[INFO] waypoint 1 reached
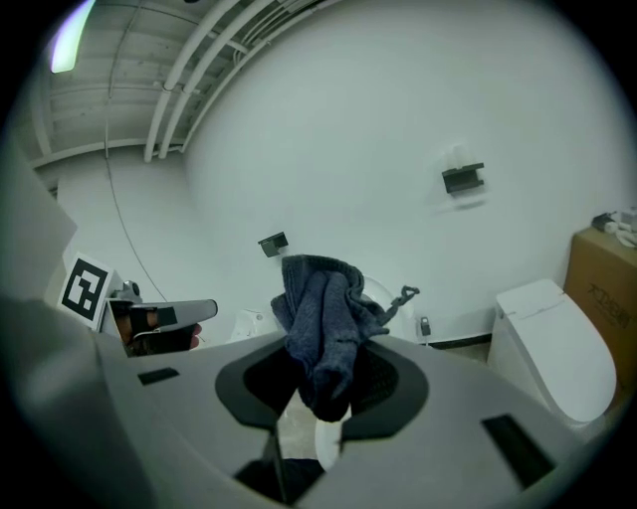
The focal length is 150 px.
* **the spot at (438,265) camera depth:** 66.5 centimeters.
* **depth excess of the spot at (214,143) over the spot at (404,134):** 49.1 centimeters.
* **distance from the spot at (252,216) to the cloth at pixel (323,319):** 118.8 centimeters.
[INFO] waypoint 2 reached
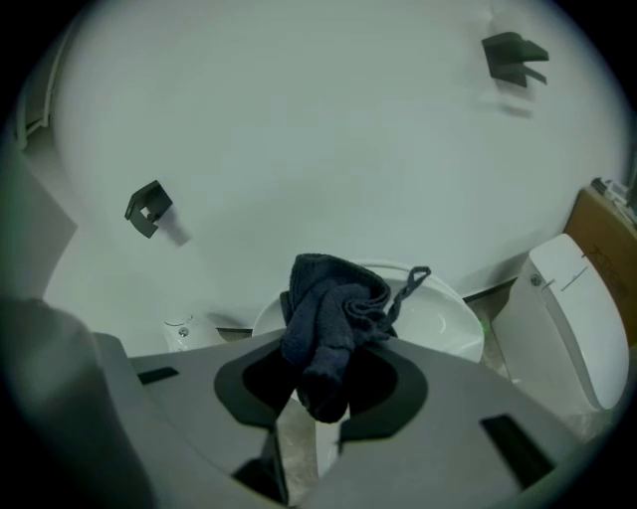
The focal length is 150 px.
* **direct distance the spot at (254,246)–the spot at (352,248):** 32.4 centimeters.
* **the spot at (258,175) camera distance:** 32.7 centimeters.
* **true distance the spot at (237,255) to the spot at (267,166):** 34.7 centimeters.
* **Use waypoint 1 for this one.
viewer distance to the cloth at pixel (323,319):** 8.5 centimeters.
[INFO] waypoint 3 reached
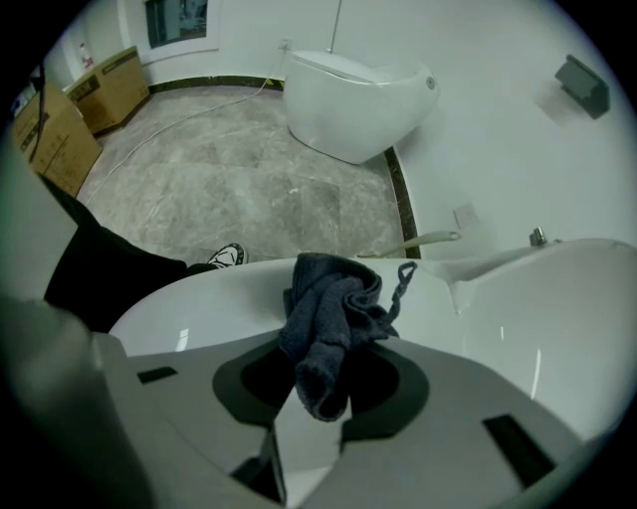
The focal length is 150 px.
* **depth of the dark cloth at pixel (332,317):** 8.0 centimeters.
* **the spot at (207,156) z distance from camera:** 53.7 centimeters.
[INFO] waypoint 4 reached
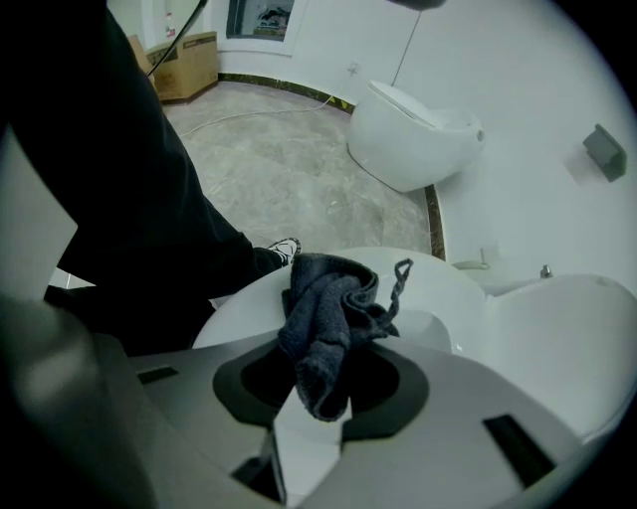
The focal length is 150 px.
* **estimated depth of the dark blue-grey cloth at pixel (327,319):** 8.0 centimeters.
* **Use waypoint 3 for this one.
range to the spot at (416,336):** 15.3 centimeters.
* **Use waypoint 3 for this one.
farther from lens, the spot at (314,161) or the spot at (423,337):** The spot at (314,161).
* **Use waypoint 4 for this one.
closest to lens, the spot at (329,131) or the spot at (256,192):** The spot at (256,192).
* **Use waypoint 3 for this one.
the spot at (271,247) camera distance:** 54.1 centimeters.
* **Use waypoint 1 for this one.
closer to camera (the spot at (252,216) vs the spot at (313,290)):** The spot at (313,290).
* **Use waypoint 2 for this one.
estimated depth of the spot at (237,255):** 51.7 centimeters.
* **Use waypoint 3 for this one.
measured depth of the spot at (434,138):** 56.0 centimeters.
